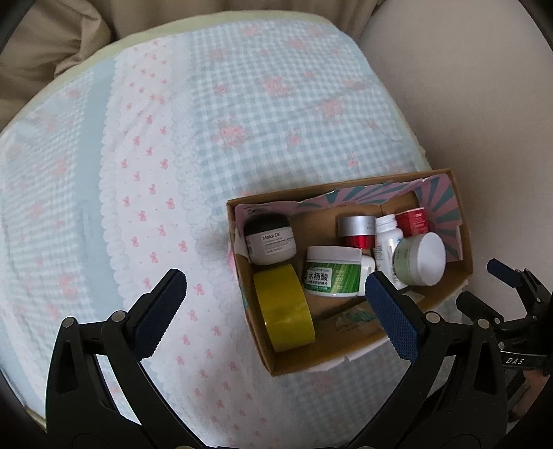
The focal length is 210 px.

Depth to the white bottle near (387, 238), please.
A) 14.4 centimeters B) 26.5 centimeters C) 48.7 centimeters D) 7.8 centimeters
B
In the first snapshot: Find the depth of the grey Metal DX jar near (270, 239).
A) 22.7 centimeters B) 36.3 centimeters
A
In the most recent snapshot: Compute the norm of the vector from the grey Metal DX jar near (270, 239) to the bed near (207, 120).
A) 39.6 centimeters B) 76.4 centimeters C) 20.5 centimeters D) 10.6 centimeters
C
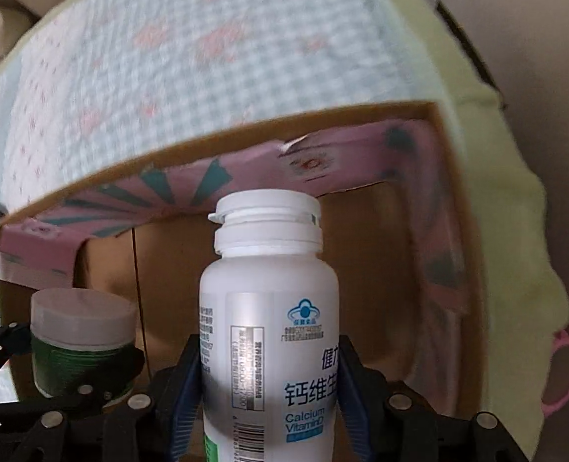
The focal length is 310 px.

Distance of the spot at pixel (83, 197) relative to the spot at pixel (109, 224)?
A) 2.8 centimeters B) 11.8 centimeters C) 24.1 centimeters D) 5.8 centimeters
D
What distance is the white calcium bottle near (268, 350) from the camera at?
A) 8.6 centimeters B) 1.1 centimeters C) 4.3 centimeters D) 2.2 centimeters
A
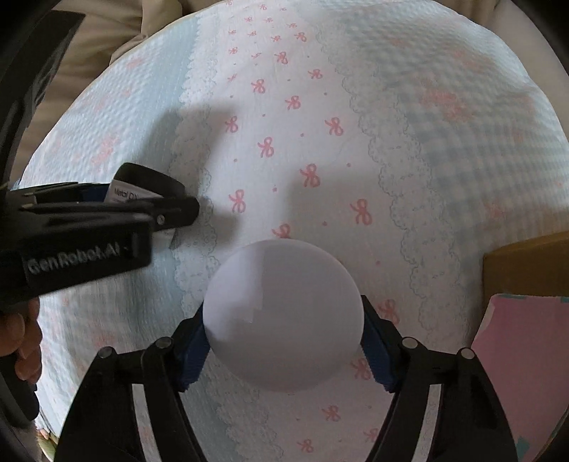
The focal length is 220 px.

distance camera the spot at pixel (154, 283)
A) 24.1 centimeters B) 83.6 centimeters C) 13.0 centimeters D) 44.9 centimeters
C
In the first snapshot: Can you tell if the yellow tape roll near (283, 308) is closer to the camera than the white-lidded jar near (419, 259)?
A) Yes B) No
A
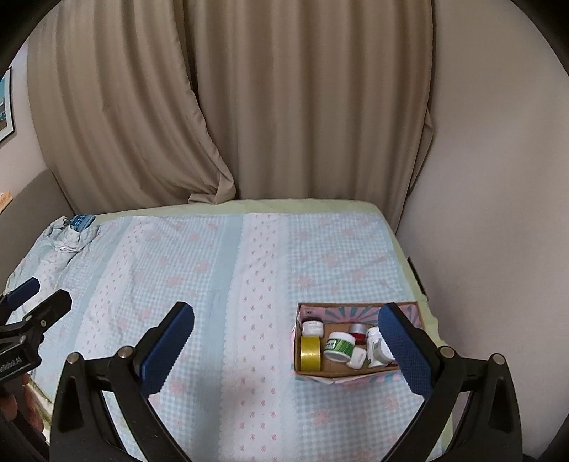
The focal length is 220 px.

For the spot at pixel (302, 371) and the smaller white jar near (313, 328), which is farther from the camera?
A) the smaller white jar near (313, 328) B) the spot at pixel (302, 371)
A
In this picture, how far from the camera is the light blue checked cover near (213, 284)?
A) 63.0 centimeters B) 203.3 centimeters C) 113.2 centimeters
A
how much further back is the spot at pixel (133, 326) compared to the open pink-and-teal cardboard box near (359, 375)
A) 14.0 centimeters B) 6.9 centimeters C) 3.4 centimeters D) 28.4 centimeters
A
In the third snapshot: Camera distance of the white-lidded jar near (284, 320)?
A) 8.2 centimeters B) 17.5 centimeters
A
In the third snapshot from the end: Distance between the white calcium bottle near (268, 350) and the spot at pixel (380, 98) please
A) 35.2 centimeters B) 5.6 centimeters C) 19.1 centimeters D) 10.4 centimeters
C
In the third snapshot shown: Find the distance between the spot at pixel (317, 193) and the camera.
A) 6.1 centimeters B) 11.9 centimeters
B
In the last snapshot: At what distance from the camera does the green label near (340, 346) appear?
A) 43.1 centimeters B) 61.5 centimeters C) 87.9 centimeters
A
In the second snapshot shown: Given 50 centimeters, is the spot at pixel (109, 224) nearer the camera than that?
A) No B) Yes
B
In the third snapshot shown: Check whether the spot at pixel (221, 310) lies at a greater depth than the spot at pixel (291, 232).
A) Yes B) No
B
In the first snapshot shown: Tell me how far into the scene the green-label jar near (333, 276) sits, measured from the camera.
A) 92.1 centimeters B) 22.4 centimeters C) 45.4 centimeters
B
